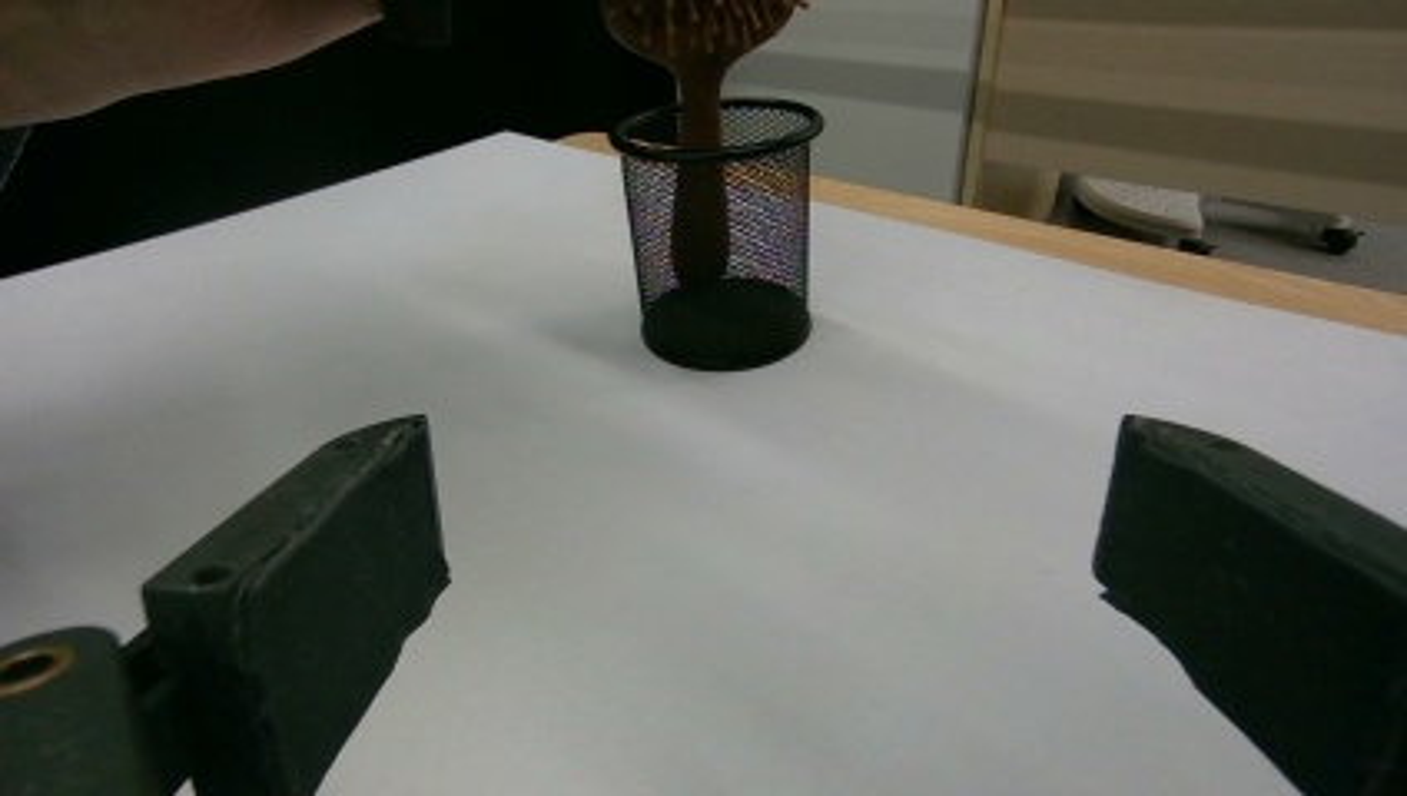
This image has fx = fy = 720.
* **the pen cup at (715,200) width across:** 7.5 centimeters.
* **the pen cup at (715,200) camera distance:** 28.4 centimeters.
